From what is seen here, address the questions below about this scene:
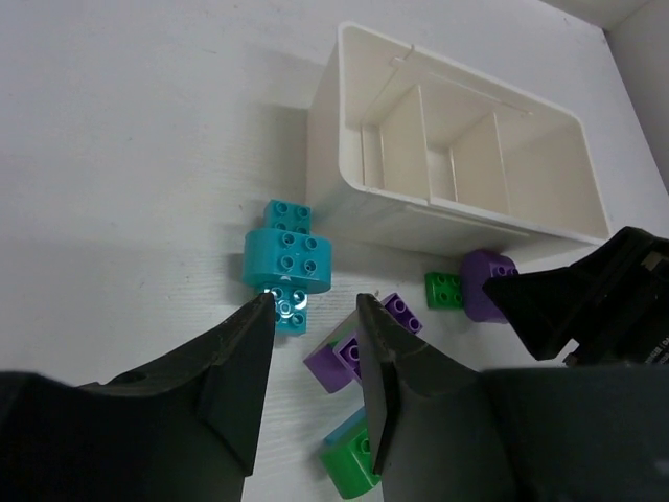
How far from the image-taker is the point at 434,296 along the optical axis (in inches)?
14.14

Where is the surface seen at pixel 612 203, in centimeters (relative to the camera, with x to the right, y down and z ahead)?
(37.7, -7.3, 55.5)

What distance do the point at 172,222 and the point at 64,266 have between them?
7.2 cm

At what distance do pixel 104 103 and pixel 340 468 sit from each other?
11.92 inches

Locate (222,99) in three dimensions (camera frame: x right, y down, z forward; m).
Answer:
(-0.096, -0.131, 0.340)

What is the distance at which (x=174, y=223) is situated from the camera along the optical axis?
0.290 m

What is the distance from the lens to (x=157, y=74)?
0.322 m

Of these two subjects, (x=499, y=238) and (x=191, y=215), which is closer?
(x=191, y=215)

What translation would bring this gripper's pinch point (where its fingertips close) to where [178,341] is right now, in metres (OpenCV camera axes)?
(-0.098, 0.039, 0.117)

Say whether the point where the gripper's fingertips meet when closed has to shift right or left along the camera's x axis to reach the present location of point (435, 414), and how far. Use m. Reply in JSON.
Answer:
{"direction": "right", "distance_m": 0.018}

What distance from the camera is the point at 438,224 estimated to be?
0.308 metres

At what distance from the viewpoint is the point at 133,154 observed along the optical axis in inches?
11.55

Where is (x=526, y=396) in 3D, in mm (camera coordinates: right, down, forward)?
(15, 11, 33)

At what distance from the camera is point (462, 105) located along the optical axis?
0.376m

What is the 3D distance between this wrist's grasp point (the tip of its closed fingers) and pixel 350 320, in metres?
0.168

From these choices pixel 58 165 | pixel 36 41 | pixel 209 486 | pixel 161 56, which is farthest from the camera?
pixel 161 56

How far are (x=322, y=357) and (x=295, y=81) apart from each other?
0.833 ft

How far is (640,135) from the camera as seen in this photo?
0.663 m

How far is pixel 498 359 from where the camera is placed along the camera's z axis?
37.8 cm

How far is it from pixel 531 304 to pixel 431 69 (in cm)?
20.5

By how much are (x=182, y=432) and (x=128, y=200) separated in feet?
0.856

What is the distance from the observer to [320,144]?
31.3cm

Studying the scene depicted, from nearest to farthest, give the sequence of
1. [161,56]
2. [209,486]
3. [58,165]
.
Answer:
1. [209,486]
2. [58,165]
3. [161,56]

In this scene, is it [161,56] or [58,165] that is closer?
[58,165]

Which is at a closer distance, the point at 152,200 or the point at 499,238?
the point at 152,200

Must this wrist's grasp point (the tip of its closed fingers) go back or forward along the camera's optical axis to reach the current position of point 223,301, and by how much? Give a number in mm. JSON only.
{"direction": "forward", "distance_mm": 138}

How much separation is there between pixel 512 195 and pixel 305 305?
0.290 metres
